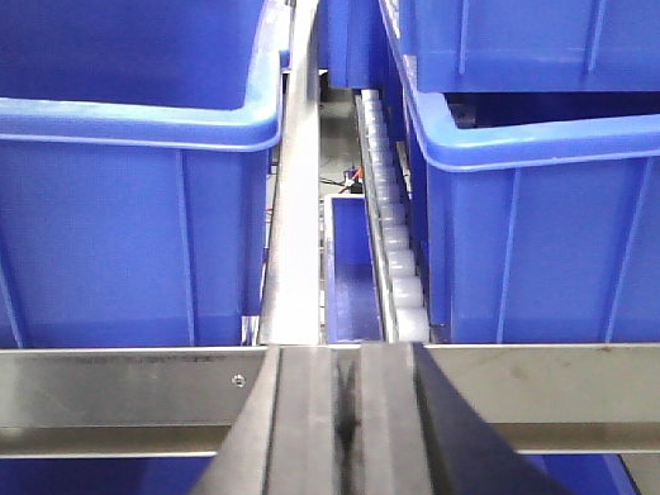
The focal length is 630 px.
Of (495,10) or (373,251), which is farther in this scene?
(373,251)

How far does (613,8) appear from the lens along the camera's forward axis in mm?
328

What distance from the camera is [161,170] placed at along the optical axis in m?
0.315

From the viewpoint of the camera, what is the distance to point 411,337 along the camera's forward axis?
44.5 centimetres

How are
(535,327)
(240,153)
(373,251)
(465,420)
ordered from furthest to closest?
(373,251), (535,327), (240,153), (465,420)

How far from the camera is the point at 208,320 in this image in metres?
0.378

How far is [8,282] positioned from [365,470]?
323 millimetres

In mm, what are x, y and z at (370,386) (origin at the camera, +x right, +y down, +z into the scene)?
(7, 23, 103)

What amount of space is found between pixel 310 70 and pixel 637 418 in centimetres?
56.0

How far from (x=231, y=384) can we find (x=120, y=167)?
145mm

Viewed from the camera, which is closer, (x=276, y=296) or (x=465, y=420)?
(x=465, y=420)

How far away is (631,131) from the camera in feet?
0.995

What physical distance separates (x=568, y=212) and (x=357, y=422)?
273 mm

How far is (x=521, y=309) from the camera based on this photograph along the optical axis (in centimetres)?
37.7

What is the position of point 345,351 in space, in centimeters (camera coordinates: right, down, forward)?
(0.3, 1.8, 10.7)

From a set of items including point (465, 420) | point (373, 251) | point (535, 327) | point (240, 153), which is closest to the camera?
point (465, 420)

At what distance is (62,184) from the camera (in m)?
0.318

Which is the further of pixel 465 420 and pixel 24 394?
pixel 24 394

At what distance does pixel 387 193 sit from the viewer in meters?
0.598

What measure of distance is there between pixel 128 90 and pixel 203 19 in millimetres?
103

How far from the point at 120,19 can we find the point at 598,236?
1.503ft

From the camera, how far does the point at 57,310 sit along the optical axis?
37.0 cm

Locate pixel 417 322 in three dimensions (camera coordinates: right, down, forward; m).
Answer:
(0.061, 0.052, 0.443)
